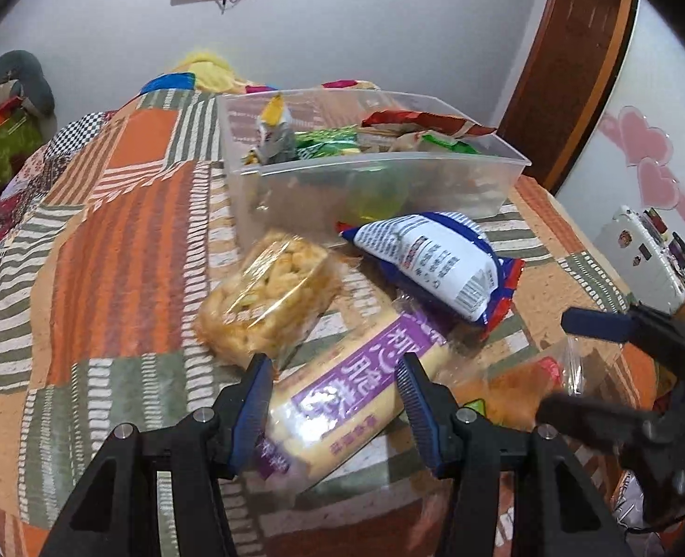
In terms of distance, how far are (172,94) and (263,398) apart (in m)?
0.69

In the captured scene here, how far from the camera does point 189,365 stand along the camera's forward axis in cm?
14.2

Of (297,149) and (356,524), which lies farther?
(297,149)

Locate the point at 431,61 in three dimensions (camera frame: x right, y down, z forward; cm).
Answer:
(56.9, -138.7, 137.8)

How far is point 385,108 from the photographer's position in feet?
0.94

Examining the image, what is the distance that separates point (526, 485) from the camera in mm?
50

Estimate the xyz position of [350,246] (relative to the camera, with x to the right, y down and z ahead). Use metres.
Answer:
(0.005, -0.023, 0.201)

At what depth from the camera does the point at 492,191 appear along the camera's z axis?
22.9cm

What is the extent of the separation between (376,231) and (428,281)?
47 millimetres

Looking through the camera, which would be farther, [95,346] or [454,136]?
[454,136]

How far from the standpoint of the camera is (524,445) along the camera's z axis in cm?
6.1

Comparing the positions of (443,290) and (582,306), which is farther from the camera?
(582,306)

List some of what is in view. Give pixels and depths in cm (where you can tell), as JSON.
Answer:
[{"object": "blue-and-white packet", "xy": [438, 269], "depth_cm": 14.4}, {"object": "orange snack bag", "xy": [517, 386], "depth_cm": 10.6}, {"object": "clear plastic bin", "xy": [499, 170]}, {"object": "clear-wrapped puffed rice bar", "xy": [270, 297]}, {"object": "purple-labelled biscuit pack", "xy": [349, 386], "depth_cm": 11.6}]

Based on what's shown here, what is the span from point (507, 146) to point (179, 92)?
65.8 cm

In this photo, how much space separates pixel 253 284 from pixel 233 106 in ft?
0.63

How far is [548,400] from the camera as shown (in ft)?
0.26

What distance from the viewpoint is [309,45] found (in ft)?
3.72

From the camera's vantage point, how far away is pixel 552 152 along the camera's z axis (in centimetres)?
146.4
